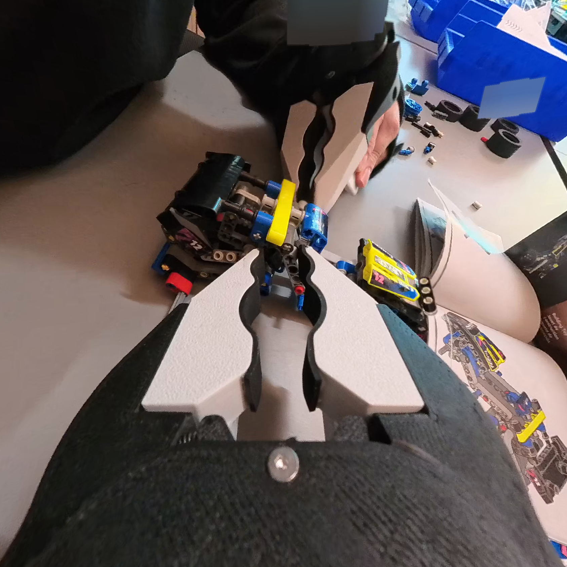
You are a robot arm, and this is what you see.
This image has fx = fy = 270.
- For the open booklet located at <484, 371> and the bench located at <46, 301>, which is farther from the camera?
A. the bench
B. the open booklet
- B
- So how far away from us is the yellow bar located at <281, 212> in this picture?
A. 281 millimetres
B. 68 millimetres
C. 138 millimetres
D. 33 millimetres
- C
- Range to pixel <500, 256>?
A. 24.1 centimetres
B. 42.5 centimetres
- A
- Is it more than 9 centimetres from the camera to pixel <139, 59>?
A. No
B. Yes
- B
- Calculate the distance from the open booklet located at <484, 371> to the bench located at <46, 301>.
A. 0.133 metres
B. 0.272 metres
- B
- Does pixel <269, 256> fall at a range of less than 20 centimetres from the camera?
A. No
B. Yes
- B
